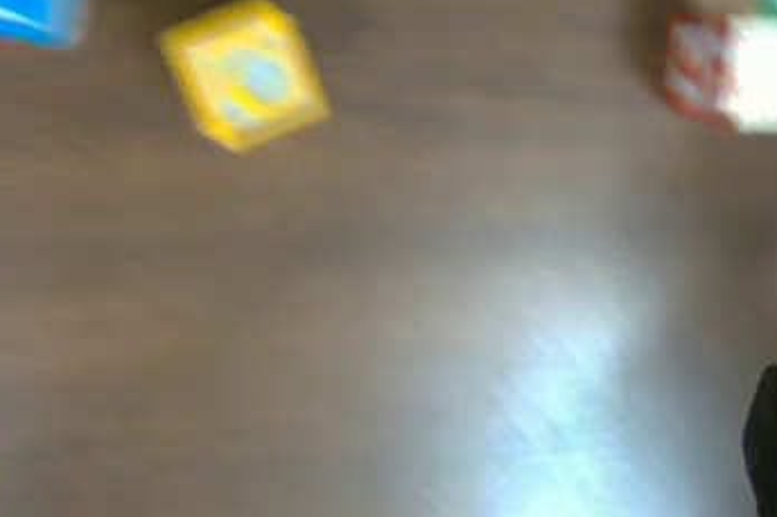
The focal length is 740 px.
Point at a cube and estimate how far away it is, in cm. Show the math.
Location: (238, 57)
Opposite edges: (186, 100), (306, 48)
Span in the image = √((306 - 186)² + (100 - 48)²) = 131 px
Physical span ≈ 3.5 cm
Distance from the camera = focal length · physical span / span in the image = 740 · 3.5 / 131 = 19.8 cm
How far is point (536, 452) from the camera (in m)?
0.276
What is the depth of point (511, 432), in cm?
27.2
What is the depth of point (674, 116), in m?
0.259
